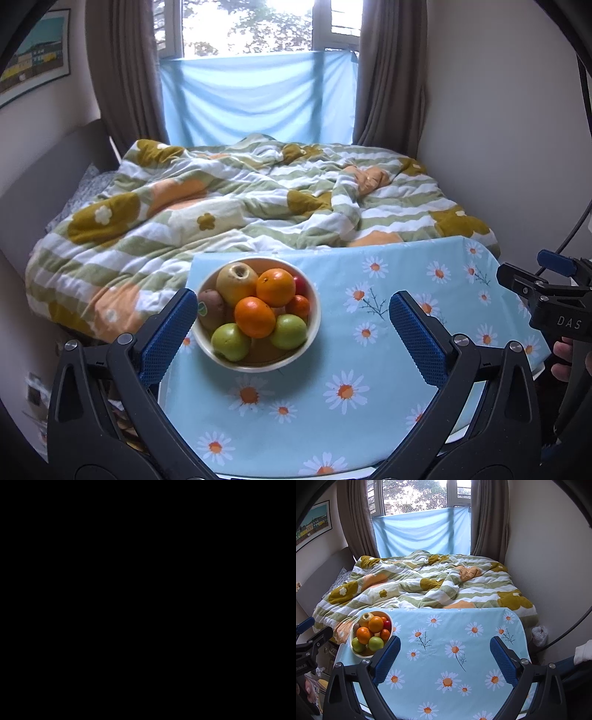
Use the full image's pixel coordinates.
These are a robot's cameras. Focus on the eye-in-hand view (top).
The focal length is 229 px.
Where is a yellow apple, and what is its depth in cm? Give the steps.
Pixel: (237, 280)
Endpoints: (220, 296), (253, 270)
Size in the image = √((253 − 220)² + (296 − 270)²) = 42 px
Actual size ≈ 6.3 cm
Distance = focal length × actual size ÷ size in the image = 229 × 6.3 ÷ 42 = 34.4 cm
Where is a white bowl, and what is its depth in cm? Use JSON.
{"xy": [313, 324], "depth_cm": 30.3}
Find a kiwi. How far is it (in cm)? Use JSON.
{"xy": [211, 307], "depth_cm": 29.7}
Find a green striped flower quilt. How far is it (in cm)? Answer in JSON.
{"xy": [229, 211], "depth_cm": 77.6}
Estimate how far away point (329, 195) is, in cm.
88.8
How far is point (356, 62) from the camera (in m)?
1.164
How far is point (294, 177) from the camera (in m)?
1.031
